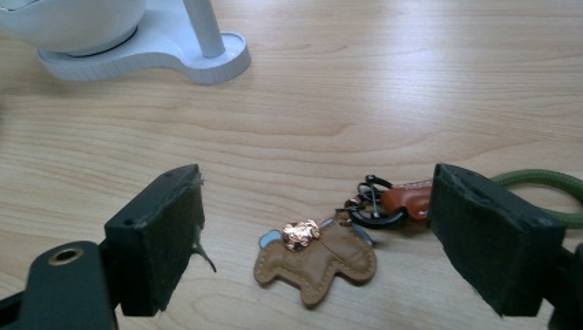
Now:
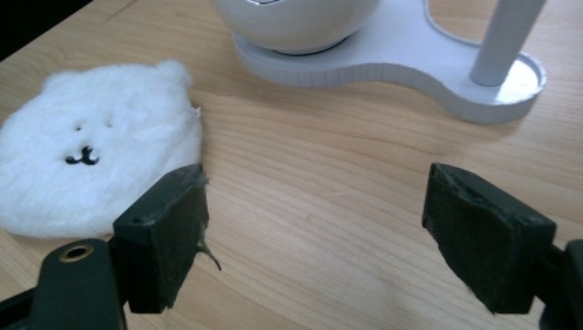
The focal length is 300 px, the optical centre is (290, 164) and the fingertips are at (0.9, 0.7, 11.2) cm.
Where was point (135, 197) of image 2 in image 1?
out of view
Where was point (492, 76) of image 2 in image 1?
[210, 50]
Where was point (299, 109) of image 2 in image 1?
[83, 96]
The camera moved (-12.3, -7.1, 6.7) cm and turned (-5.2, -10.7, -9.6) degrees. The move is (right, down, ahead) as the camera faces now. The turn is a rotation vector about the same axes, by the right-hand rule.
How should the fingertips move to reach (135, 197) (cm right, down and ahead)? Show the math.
Match in image 1: out of view, so can't triangulate
Estimated depth ≈ 17.0 cm
Right of the camera = (x − centre x) × depth / focal length = (135 − 290) × 17.0 / 300 = -8.8 cm
Down from the camera = (y − centre y) × depth / focal length = (197 − 164) × 17.0 / 300 = 1.9 cm
Offset = (right, down, depth) − fingertips = (-8.8, 1.9, 17.0) − (0.9, 0.7, 11.2) = (-9.7, 1.2, 5.8) cm
Would the fingertips close on that exact spot? no
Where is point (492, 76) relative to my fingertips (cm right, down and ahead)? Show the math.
Match in image 1: (210, 50)
Lens distortion: small
Corrected for the turn = (210, 50) rotated by (5.2, 10.7, 9.6) degrees = (288, 14)
Shift in x = 288 − 492 = -204 px
Pixels from centre = 288 − 290 = -2 px
Depth = (focal length × move right − pixels from centre × move ahead) / shift = (300 × (-12.3) − (-2) × 6.7) / (-204) = (-3690 − (-13.4)) / (-204) = -3676.6 / (-204) = 18.0 cm
Right of the camera ≈ 12.3 cm
Down from the camera ≈ -5.4 cm
Offset = (right, down, depth) − fingertips = (12.3, -5.4, 18.0) − (0.9, 0.7, 11.2) = (11.4, -6.1, 6.8) cm
Would the fingertips close on that exact spot? no
